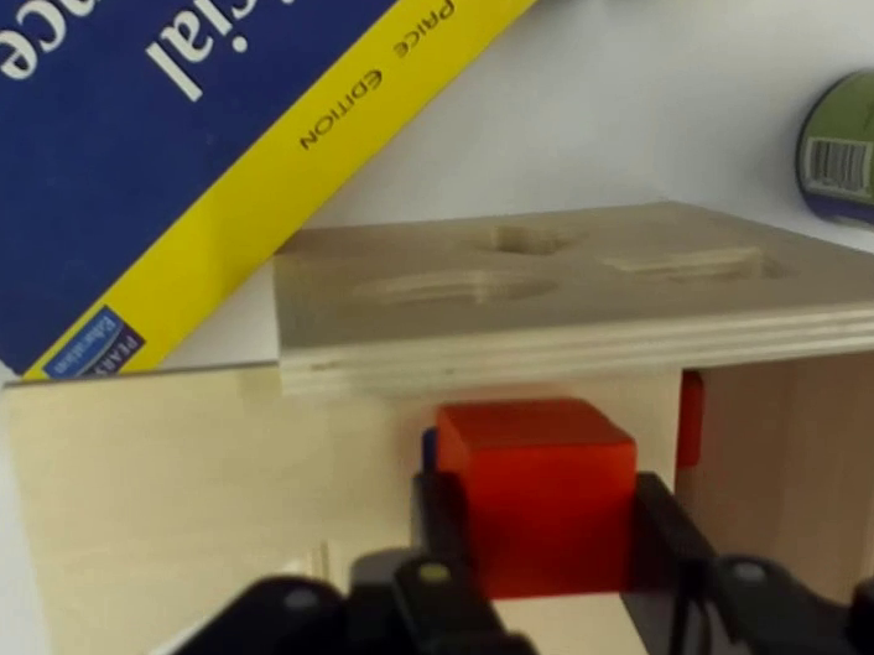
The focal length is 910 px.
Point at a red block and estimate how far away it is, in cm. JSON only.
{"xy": [540, 455], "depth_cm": 15.5}
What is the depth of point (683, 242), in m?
0.236
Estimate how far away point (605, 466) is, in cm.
15.6
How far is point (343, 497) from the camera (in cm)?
18.4
